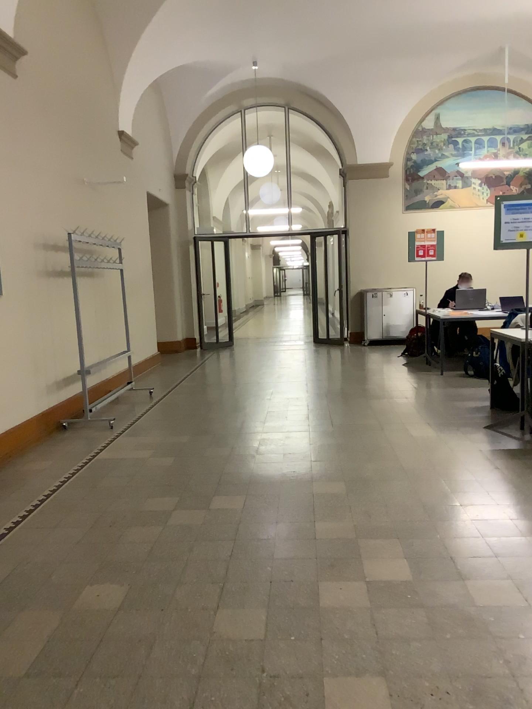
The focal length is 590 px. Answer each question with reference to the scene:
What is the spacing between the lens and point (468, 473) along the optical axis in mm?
3674

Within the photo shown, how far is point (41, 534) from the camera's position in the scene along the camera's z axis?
10.0 ft

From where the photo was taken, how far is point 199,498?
3467 millimetres

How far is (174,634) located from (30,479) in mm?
2194

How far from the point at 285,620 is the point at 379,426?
2790 mm

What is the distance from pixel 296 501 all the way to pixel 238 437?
1.39 m

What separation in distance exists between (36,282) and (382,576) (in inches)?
149

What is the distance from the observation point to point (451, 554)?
2.66 meters

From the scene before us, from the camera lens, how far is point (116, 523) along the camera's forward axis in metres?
3.15

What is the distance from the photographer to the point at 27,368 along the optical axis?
15.9 ft

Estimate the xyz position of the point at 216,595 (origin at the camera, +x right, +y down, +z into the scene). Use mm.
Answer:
(-198, 1014, 2396)

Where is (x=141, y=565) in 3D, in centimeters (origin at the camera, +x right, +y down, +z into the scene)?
(-56, 99, 268)

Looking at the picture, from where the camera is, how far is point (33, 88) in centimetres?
498

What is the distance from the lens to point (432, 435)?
453 cm

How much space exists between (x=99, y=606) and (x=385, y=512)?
5.05 ft

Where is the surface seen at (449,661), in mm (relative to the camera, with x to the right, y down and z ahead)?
(606, 1038, 1936)

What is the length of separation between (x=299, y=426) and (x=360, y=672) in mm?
3046

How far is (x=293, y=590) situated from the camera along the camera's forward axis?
241cm
